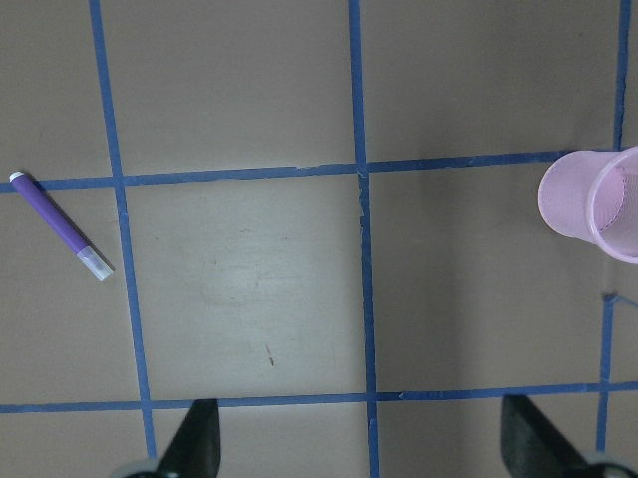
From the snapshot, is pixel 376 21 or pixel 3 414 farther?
pixel 3 414

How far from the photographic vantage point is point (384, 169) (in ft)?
1.469

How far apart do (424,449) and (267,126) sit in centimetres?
37.6

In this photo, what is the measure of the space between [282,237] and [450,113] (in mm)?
200

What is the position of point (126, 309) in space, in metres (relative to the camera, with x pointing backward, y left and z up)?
(-0.481, 0.204, -0.071)

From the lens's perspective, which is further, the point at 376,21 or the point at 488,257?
the point at 488,257

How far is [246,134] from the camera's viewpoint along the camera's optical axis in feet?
1.465

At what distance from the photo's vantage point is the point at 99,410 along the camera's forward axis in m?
0.503

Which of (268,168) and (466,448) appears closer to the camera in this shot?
(268,168)

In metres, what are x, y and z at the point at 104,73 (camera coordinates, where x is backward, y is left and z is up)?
(-0.441, 0.208, 0.160)

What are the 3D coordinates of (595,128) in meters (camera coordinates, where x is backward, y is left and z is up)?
(-0.435, -0.258, 0.106)

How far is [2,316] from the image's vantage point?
0.487 m

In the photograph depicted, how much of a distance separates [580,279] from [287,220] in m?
0.298

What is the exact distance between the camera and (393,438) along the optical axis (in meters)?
0.497

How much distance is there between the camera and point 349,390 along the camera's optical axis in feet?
1.605

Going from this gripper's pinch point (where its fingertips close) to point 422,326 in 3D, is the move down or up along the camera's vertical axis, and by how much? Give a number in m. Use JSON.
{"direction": "down", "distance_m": 0.030}

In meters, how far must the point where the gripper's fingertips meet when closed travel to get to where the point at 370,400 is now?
0.351

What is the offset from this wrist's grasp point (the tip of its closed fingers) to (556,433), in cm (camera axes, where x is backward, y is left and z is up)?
(4.1, -4.8, 0.7)

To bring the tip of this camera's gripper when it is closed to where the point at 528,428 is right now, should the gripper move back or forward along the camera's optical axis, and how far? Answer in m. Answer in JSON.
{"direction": "back", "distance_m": 0.034}

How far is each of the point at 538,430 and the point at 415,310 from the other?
352 mm

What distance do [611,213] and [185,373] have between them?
1.501 ft

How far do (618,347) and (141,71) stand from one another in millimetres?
548

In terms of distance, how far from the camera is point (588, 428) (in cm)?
48.8

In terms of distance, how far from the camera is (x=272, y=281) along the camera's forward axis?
47.1 cm

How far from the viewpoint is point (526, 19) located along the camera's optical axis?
0.420 m
